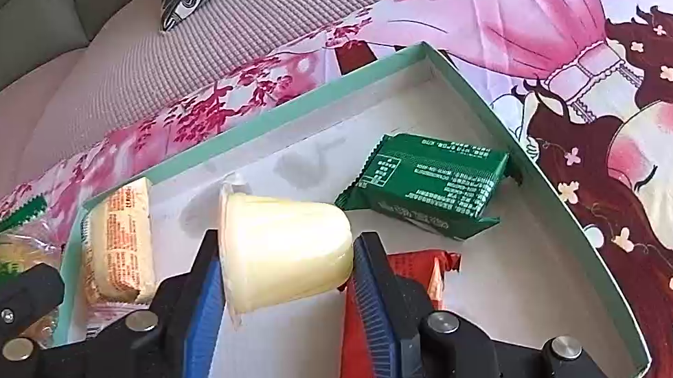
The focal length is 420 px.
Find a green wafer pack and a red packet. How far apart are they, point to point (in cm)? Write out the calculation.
Green wafer pack: at (424, 186), depth ≈ 18.4 cm
Red packet: at (354, 367), depth ≈ 13.8 cm
Difference in the image plane ≈ 7.3 cm
Depth difference = 18.4 - 13.8 = 4.6 cm
Total distance = √(difference in the image plane² + depth difference²) = √(7.3² + 4.6²) = 8.6 cm
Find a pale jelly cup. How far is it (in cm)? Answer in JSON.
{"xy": [286, 251], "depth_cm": 10.9}
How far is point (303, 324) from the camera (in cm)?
19.0
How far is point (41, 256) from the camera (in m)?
0.15
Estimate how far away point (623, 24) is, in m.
0.21
